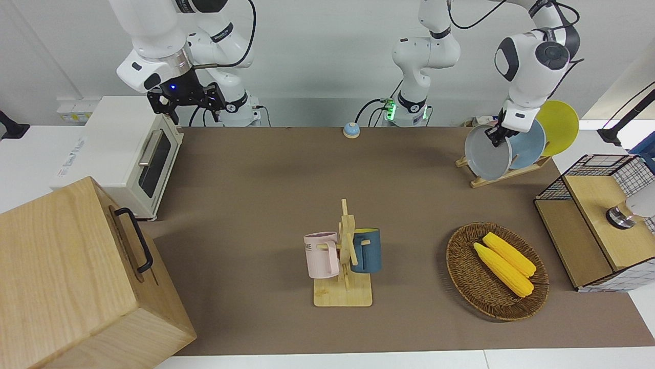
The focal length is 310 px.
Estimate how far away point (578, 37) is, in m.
0.742
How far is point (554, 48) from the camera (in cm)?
68.6
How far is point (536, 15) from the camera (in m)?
0.806
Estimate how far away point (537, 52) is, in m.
0.692
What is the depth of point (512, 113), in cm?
80.0
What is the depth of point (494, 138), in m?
0.923
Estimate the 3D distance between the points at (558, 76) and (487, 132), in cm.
24.7
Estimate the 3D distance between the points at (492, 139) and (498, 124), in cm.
4.9
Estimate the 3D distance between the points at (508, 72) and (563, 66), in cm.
11.3
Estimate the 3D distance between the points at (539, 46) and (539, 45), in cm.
0.3
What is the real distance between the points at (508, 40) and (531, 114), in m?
0.189
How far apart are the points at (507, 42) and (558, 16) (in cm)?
13.9
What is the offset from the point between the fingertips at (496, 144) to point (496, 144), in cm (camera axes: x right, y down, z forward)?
-1.0, 0.3, -2.2
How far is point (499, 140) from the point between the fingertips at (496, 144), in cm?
4.9
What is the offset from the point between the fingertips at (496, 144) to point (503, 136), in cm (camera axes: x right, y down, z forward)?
-2.1, -1.4, -7.8
